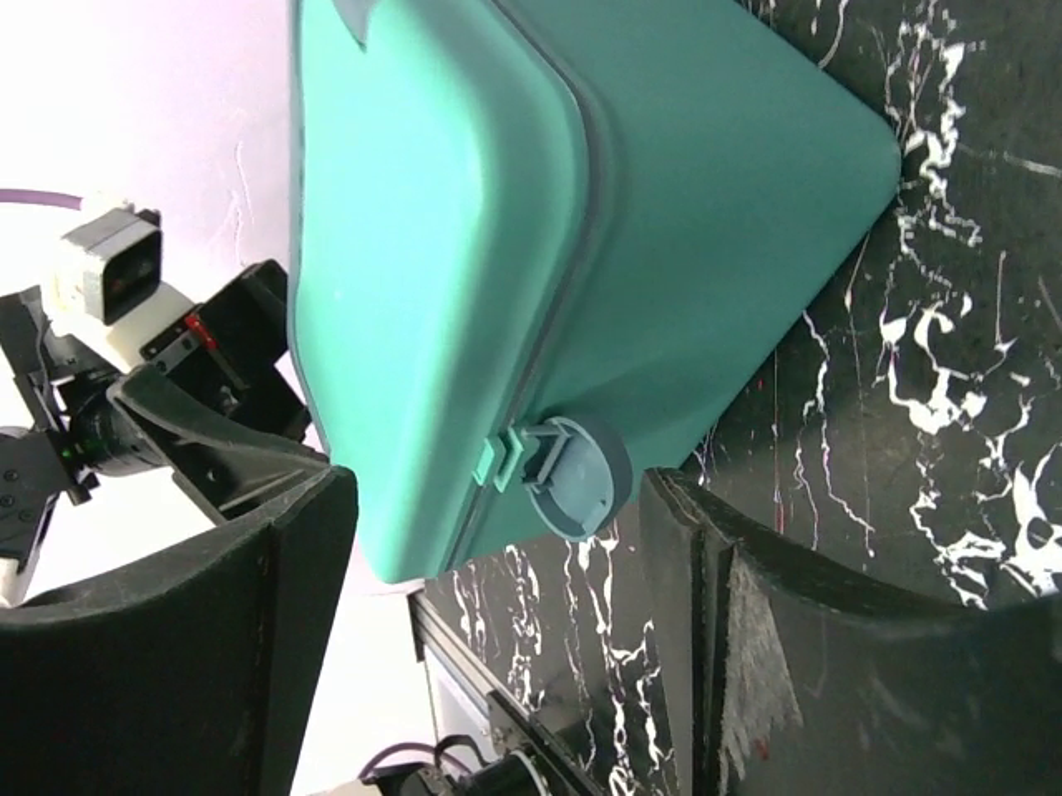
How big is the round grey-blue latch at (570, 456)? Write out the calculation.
Actual size ≈ 3.8 cm
Edges: (555, 418), (600, 529)
Size in the image = √((600 − 555)² + (529 − 418)²) = 120 px
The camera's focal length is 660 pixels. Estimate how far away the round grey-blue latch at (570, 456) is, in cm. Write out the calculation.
Distance from the camera = focal length × actual size ÷ size in the image = 660 × 3.8 ÷ 120 = 20.9 cm
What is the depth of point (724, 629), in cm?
8.9
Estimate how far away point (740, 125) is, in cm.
16.5
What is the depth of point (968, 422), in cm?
20.3
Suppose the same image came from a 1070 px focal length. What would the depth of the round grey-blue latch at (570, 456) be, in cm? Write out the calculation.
Distance from the camera = focal length × actual size ÷ size in the image = 1070 × 3.8 ÷ 120 = 33.9 cm
